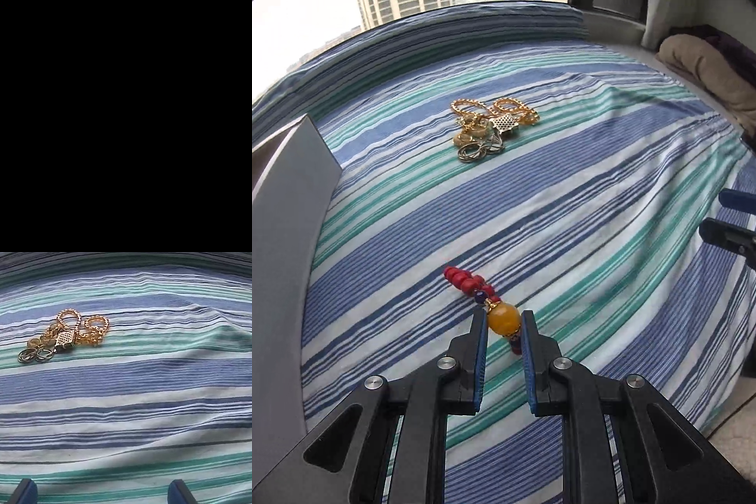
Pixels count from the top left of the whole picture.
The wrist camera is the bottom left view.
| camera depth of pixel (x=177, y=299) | 41.6 centimetres |
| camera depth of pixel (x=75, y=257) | 56.9 centimetres |
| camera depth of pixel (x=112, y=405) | 23.1 centimetres |
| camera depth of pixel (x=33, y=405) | 23.4 centimetres |
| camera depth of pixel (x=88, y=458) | 18.6 centimetres |
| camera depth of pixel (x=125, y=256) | 57.9 centimetres |
